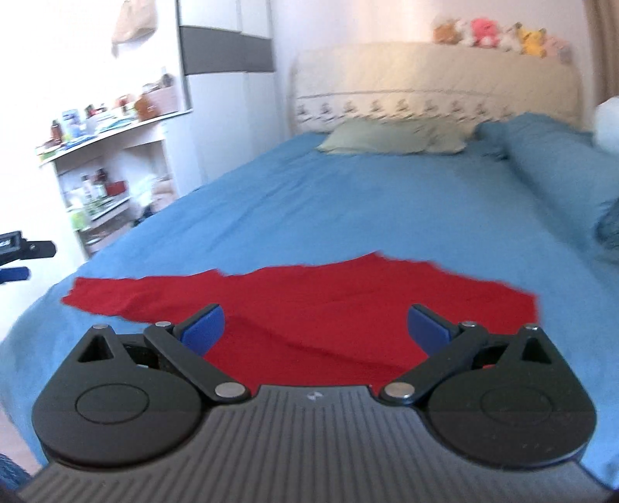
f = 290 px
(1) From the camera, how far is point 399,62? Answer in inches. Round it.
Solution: 52 in
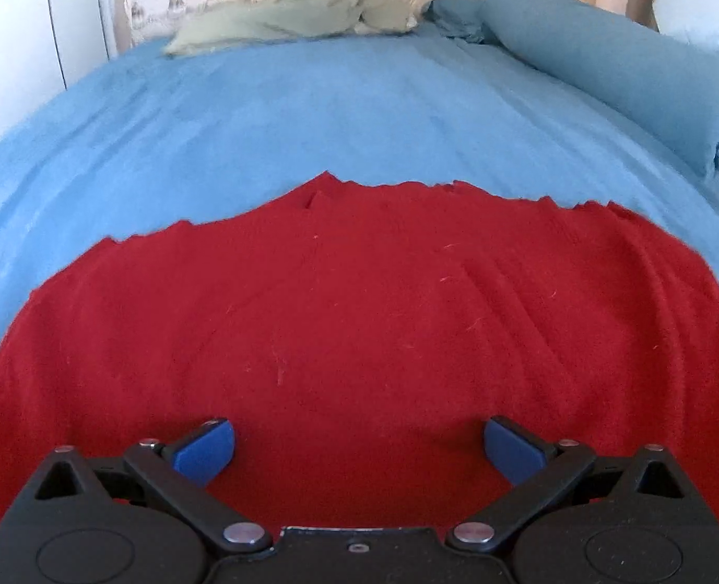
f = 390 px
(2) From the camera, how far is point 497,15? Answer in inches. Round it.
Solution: 32 in
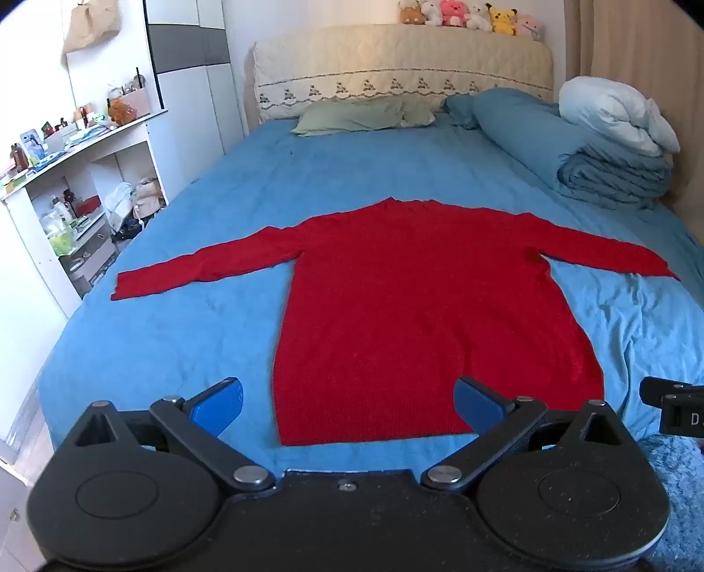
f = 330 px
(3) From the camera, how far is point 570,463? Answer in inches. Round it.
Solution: 2 in
